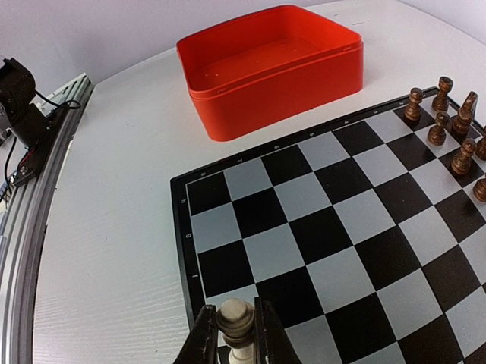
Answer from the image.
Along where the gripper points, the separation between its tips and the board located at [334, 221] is 6.8 centimeters.
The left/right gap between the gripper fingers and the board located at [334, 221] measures 6.3 centimeters to the right.
